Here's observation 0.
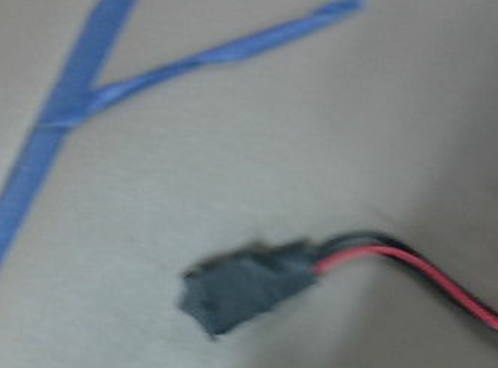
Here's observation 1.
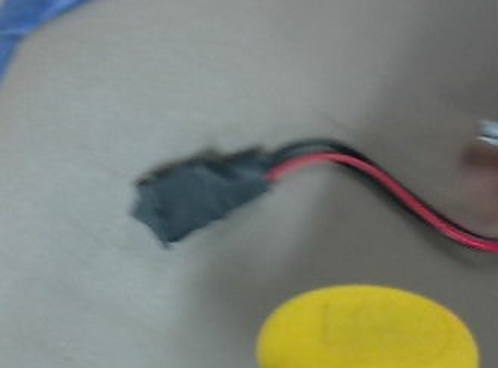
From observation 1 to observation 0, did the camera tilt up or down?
up
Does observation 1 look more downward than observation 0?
yes
